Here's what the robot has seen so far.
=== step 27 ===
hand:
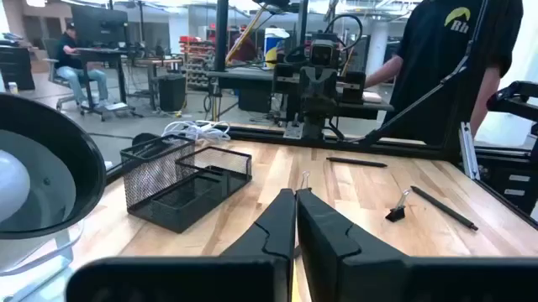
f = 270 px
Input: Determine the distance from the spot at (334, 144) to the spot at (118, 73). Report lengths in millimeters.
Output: Just about 3922 mm.
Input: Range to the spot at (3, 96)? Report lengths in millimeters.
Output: The camera is 201 mm from the spot at (3, 96).
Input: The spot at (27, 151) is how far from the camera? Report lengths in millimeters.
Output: 237 mm, roughly.
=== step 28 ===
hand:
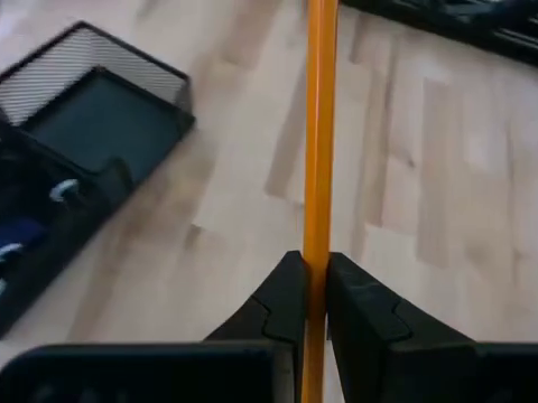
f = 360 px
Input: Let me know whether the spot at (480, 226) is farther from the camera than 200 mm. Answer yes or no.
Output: Yes.
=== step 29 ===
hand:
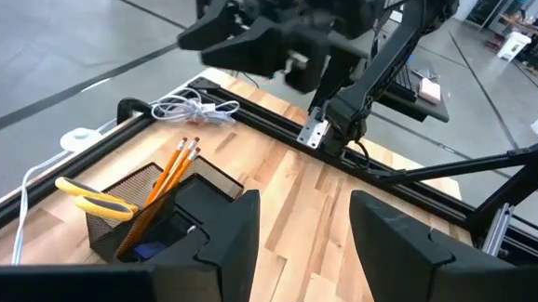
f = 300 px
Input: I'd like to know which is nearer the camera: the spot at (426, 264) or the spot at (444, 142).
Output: The spot at (426, 264) is nearer.
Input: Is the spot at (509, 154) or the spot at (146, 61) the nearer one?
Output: The spot at (509, 154) is nearer the lens.
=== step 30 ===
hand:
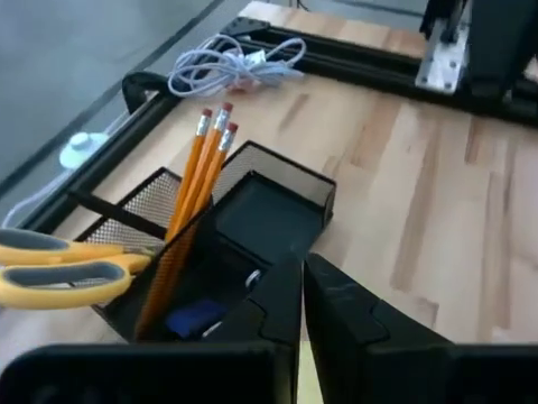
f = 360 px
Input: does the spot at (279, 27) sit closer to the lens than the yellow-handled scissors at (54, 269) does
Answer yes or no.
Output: No.
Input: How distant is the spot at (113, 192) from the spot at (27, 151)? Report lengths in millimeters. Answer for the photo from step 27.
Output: I'd say 271 mm.
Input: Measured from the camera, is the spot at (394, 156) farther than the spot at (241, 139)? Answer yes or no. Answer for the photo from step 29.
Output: Yes.
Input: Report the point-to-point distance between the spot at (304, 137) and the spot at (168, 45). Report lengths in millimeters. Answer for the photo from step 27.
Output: Roughly 4198 mm.
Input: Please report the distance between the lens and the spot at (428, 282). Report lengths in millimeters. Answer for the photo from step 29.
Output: Looks like 59 mm.
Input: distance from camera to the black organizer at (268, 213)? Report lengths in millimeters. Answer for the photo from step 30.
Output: 366 mm.
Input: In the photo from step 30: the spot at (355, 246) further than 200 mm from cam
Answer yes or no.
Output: Yes.
